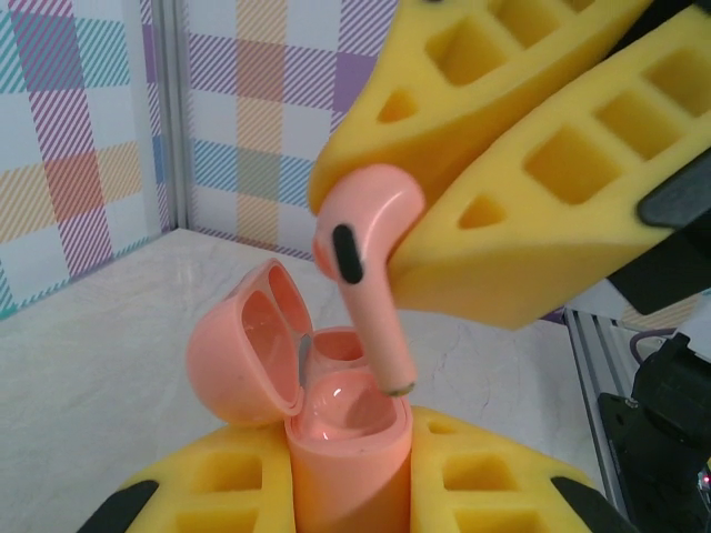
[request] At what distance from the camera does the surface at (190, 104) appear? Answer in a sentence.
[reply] The camera sees the surface at (190, 104) at a depth of 30.8 in.
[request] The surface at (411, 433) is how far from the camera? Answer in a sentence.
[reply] The distance from the camera to the surface at (411, 433) is 2.7 in.
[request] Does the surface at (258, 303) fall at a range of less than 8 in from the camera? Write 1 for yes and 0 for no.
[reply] 1
